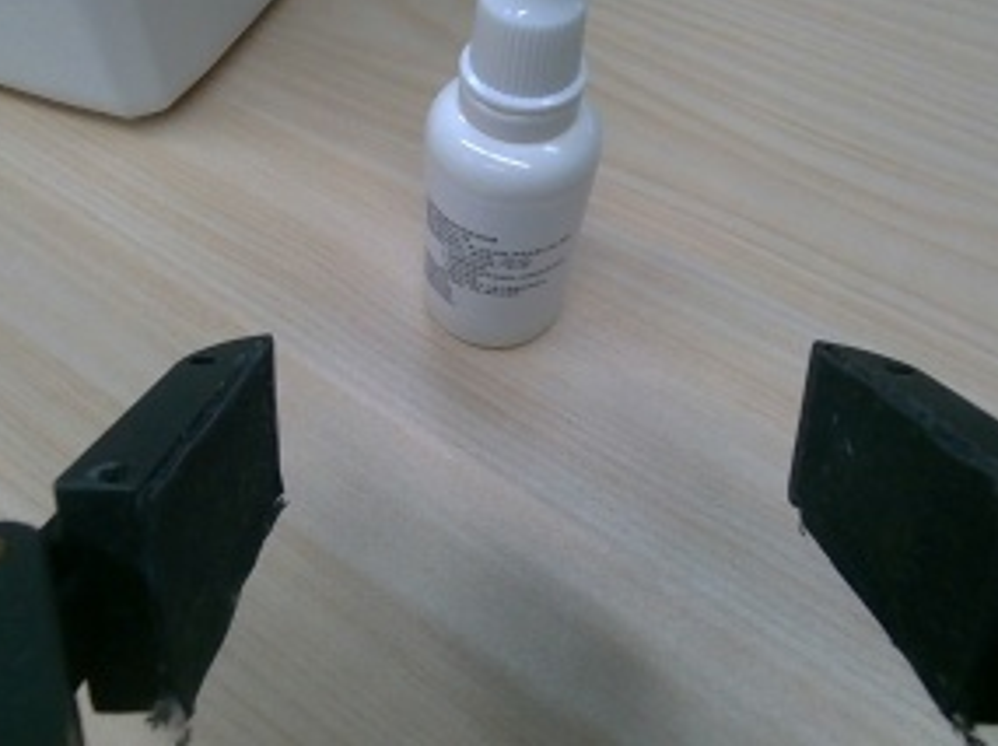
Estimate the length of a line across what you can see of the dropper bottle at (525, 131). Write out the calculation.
True size ~ 3.0 cm
Edges: (425, 131), (600, 131)
Size in pixels = 600 - 425 = 175 px
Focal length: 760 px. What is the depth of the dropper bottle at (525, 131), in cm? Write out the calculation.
Depth = focal length * true size / size in pixels = 760 * 3.0 / 175 = 13.0 cm
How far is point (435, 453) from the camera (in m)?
0.153
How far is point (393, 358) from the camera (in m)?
0.165
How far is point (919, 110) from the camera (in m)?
0.223
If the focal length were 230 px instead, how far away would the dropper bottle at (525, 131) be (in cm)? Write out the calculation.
Depth = focal length * true size / size in pixels = 230 * 3.0 / 175 = 3.9 cm
